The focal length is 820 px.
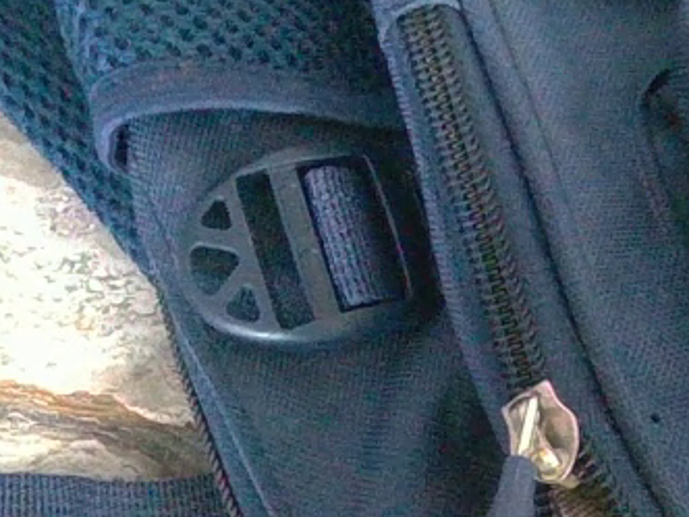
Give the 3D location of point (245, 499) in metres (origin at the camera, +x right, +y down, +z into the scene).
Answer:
(-0.017, 0.041, 0.141)

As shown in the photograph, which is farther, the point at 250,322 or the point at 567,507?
the point at 250,322

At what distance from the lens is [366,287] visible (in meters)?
0.142

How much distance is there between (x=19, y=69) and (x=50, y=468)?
0.079m

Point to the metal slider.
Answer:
(540,432)

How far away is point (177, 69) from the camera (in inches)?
5.56

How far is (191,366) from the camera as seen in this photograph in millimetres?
143

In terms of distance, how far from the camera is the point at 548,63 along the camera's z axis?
0.130 meters

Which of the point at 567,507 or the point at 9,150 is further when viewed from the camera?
the point at 9,150

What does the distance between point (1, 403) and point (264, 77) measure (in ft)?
0.283

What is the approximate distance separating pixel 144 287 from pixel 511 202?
0.098 meters

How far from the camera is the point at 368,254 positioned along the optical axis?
143 millimetres

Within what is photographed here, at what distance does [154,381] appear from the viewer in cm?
18.2

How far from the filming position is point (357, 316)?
0.141m

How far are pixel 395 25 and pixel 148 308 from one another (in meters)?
0.091

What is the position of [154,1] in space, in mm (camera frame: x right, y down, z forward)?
(-31, -43, 145)

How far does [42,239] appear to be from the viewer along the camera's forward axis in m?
0.181

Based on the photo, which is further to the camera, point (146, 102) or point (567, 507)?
point (146, 102)
